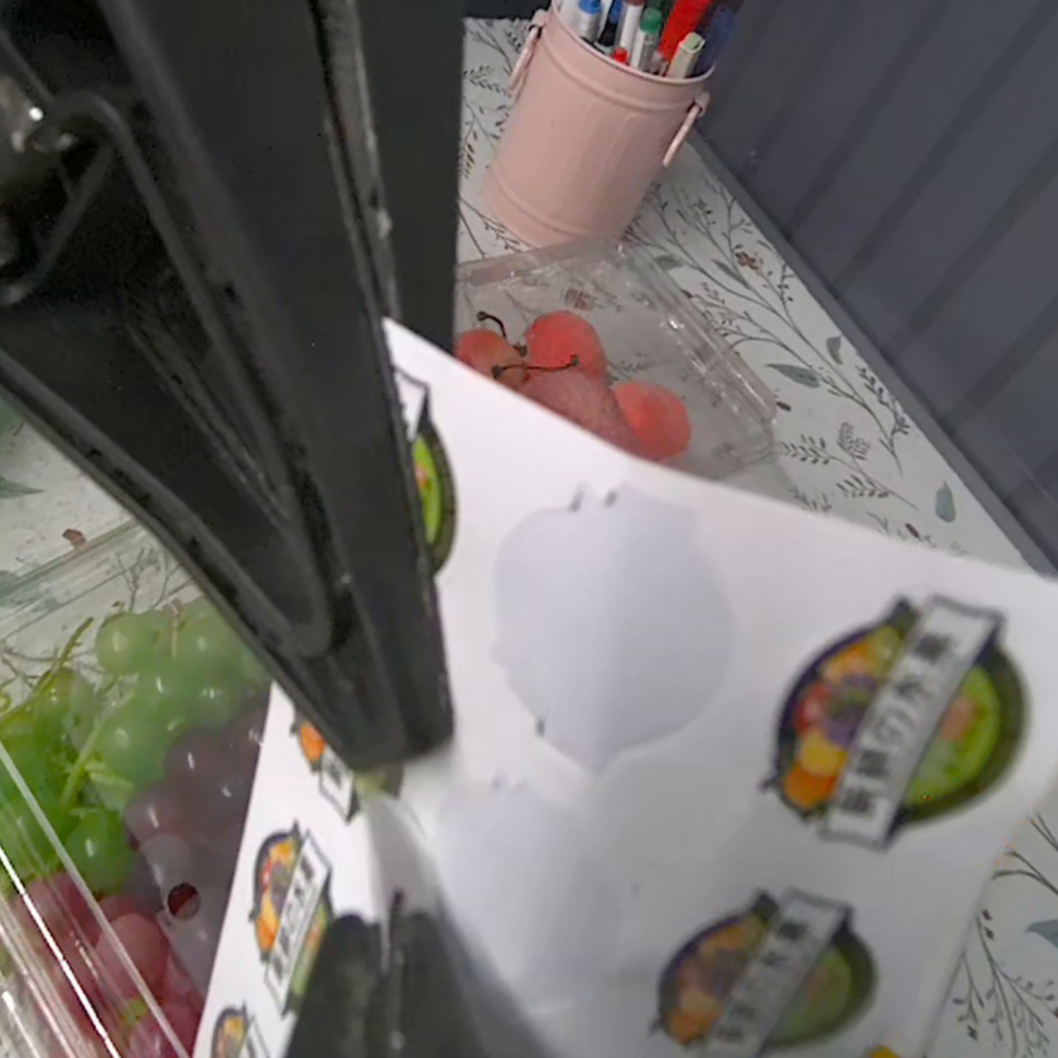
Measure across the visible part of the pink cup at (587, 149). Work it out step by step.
True size ≈ 8.5 cm
Edges: (510, 117), (653, 177)
Apparent size = √((653 − 510)² + (177 − 117)²) = 155 px
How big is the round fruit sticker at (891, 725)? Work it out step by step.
True size ≈ 2.0 cm
Edges: (776, 793), (1006, 658)
Apparent size = √((1006 − 776)² + (793 − 658)²) = 267 px
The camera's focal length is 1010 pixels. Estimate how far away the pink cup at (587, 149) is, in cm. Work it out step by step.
Depth = focal length × true size ÷ apparent size = 1010 × 8.5 ÷ 155 = 55.4 cm
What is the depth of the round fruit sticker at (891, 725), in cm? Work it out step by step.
Depth = focal length × true size ÷ apparent size = 1010 × 2.0 ÷ 267 = 7.6 cm
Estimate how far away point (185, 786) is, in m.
0.290
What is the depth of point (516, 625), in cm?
8.7
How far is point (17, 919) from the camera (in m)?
0.271
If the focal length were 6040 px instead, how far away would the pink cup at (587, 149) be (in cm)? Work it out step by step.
Depth = focal length × true size ÷ apparent size = 6040 × 8.5 ÷ 155 = 331.2 cm
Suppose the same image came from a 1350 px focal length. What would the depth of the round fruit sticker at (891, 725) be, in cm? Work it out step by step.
Depth = focal length × true size ÷ apparent size = 1350 × 2.0 ÷ 267 = 10.1 cm
